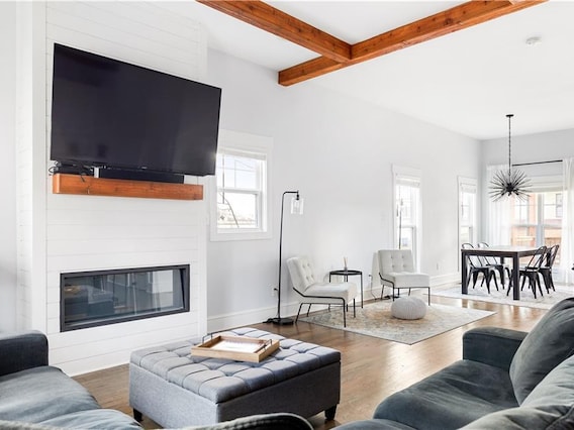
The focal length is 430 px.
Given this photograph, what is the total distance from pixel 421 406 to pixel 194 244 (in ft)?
9.63

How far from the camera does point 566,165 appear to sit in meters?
8.35

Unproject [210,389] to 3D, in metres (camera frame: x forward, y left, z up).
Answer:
(2.06, 0.36, -0.83)

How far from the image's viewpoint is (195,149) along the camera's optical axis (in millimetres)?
4000

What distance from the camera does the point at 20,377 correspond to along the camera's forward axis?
2.15 metres

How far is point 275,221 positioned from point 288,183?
1.81 feet

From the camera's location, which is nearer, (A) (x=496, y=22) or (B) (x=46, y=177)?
(B) (x=46, y=177)

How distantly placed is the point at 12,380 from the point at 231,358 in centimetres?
106

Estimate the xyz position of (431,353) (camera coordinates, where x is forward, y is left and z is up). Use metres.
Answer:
(3.96, -1.34, -1.29)

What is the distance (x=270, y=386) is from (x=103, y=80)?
2607mm

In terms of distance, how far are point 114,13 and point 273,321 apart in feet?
11.7

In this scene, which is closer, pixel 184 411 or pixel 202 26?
pixel 184 411

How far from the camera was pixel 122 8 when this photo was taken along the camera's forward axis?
3763 mm

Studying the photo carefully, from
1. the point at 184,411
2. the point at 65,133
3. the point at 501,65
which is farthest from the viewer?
the point at 501,65

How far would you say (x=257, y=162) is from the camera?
5.28 meters

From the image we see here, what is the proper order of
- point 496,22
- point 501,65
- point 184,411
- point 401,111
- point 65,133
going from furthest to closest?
point 401,111, point 501,65, point 496,22, point 65,133, point 184,411

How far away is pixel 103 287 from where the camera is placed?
3.67 m

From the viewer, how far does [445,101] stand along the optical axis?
664 cm

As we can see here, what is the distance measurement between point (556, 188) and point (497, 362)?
307 inches

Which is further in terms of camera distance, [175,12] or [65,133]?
[175,12]

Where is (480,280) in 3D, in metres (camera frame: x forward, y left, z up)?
(8.76, -4.00, -1.35)

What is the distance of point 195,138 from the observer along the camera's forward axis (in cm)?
399

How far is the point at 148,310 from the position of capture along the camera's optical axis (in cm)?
394
